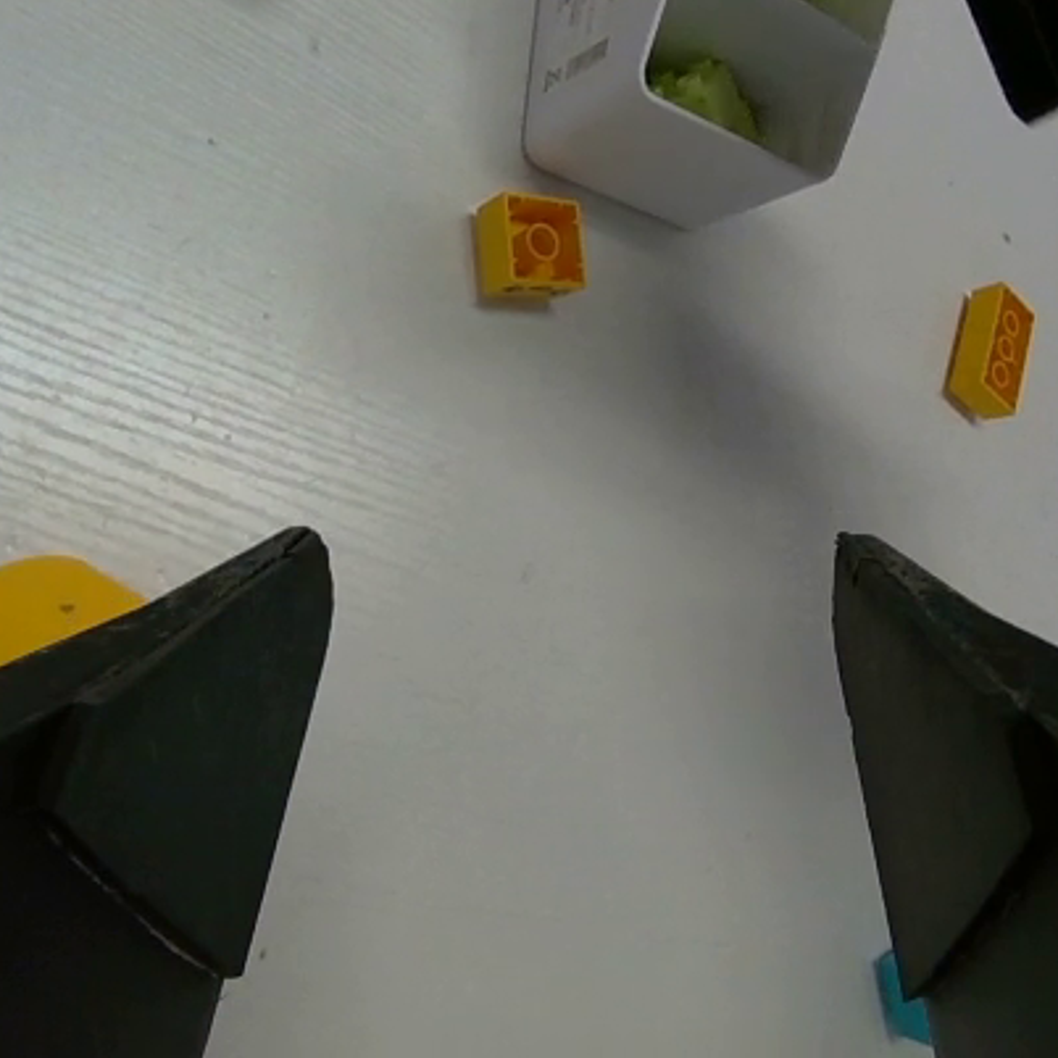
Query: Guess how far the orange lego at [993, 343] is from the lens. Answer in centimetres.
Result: 52.9 centimetres.
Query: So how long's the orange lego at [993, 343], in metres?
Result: 0.070 metres.
